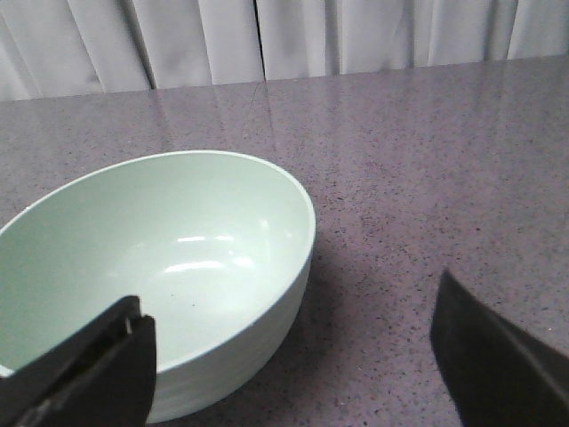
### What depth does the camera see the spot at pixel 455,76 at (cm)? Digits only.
66.1

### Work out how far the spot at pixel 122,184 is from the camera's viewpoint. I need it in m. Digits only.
0.333

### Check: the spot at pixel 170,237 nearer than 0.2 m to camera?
nope

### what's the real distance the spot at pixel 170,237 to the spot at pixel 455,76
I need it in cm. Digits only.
51.4

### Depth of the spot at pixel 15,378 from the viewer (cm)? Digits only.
7.7

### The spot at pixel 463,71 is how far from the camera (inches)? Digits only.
26.5

